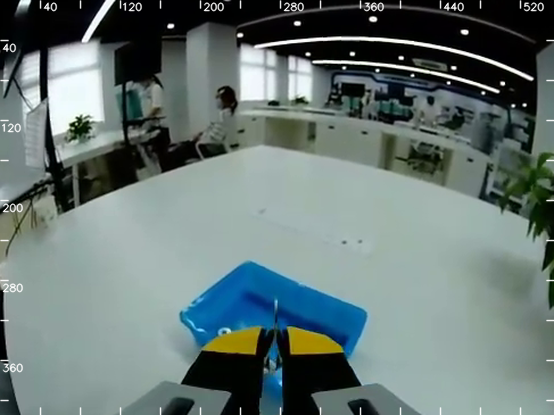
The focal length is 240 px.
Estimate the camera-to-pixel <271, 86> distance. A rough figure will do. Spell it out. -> five hundred seventy-two centimetres
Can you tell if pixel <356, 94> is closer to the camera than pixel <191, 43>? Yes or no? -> no
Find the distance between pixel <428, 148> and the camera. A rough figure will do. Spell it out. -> three hundred seventy-nine centimetres
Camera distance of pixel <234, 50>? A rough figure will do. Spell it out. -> three hundred sixty-nine centimetres
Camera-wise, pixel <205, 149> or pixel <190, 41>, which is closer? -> pixel <205, 149>
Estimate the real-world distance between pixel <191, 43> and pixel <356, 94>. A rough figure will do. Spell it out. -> three hundred sixty-four centimetres
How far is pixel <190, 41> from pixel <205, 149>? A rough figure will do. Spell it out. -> two hundred seventy-six centimetres
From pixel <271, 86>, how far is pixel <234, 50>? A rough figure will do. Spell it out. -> two hundred fourteen centimetres
